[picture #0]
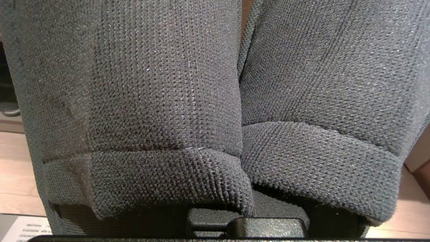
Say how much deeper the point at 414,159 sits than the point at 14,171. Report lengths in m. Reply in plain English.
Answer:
It's 0.143 m farther away.
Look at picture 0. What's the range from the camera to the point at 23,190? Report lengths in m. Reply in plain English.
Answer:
I'd estimate 0.727 m.
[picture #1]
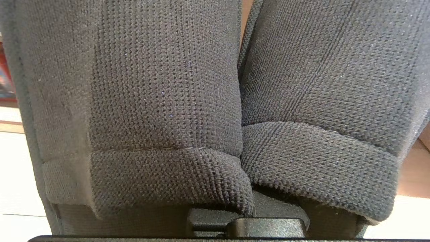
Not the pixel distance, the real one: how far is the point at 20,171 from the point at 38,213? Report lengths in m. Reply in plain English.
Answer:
approx 0.199 m
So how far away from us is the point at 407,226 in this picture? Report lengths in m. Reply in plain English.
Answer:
That's 0.766 m.
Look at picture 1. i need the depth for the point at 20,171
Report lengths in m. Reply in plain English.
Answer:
Approximately 0.770 m.
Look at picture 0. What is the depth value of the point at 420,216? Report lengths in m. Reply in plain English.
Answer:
0.793 m or so.
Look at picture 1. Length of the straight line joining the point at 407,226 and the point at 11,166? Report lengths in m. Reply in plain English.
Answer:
1.448 m or so.
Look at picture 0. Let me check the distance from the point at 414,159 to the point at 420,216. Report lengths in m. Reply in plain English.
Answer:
Close to 0.237 m.
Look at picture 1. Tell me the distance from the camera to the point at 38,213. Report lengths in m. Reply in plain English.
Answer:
Depth: 0.678 m.
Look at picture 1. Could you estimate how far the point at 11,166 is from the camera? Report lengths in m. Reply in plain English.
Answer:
It's 0.780 m away.
